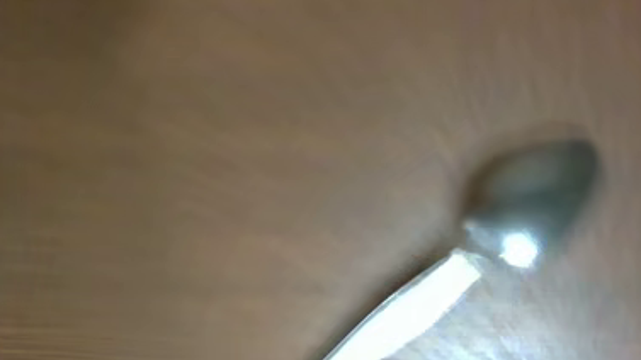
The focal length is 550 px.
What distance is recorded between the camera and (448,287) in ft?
0.598

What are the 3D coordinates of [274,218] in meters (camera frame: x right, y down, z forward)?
(-0.015, 0.012, 0.172)

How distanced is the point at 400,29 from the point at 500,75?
0.032 meters

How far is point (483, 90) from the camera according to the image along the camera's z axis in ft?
0.539

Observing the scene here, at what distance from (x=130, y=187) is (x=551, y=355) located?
151 mm

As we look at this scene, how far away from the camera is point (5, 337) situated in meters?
0.179

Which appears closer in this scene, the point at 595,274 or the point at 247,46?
the point at 247,46

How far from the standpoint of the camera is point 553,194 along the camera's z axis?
0.175 metres

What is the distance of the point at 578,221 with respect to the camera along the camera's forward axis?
0.178 metres

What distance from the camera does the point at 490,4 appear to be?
15.8 cm

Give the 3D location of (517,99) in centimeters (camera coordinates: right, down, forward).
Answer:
(5.6, -2.3, 16.6)

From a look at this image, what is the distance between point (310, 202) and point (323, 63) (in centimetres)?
4.2

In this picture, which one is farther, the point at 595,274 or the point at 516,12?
the point at 595,274

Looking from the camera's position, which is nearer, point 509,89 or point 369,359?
point 509,89

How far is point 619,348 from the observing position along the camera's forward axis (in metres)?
0.193

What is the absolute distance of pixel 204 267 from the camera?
0.176 m

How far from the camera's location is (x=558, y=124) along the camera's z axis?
16.9cm

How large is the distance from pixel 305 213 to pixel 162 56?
63mm

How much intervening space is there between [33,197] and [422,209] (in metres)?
0.122

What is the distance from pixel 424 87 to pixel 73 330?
13.9 cm

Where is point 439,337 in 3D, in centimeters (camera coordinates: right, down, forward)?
(4.0, 5.3, 18.8)
